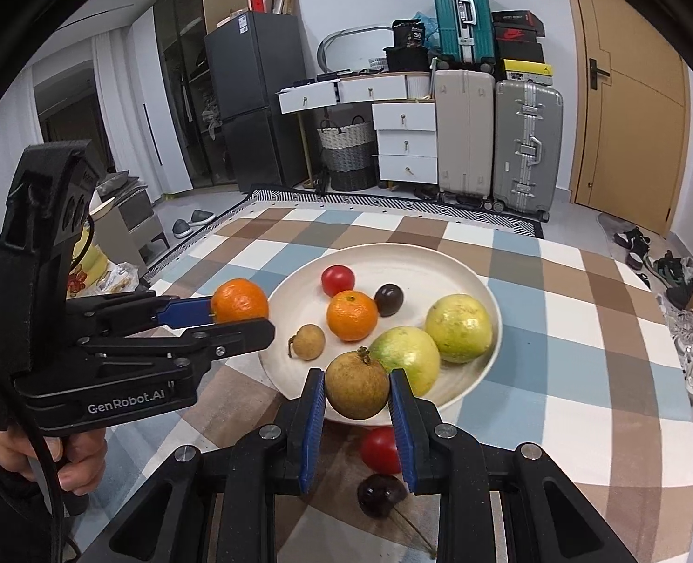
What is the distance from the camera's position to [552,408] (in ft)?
0.501

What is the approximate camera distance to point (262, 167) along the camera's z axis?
2.040m

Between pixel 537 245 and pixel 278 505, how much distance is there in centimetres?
39.7

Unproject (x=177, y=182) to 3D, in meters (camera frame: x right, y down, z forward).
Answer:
(-1.947, -1.190, 2.755)

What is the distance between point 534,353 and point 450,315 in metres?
0.095

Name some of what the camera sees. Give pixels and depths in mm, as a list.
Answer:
- red tomato [379,450]: 135 mm
- brown longan [356,384]: 102 mm
- stem [414,529]: 112 mm

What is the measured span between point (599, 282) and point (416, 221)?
26.6 centimetres

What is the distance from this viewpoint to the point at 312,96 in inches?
57.86

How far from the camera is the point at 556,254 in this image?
0.297 metres

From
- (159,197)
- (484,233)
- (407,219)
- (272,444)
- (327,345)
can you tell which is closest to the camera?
(272,444)

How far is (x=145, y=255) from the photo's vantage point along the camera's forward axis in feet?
5.335

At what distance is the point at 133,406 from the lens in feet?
0.253

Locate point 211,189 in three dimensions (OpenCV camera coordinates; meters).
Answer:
(-1.422, -0.992, 2.673)

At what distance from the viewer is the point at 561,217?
1370 millimetres

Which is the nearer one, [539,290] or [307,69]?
[539,290]

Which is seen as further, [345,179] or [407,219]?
[345,179]

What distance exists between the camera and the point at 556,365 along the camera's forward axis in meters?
0.180

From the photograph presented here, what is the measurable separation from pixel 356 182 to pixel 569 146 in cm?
154.1
